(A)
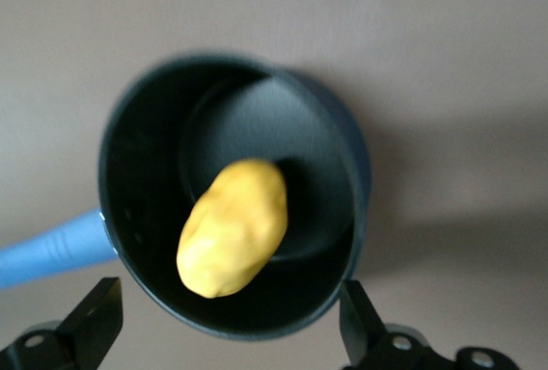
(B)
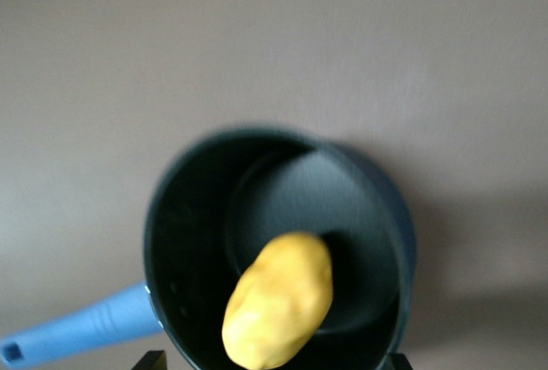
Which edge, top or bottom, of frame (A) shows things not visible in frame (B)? bottom
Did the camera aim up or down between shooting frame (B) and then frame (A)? down
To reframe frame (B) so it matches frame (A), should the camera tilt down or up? down
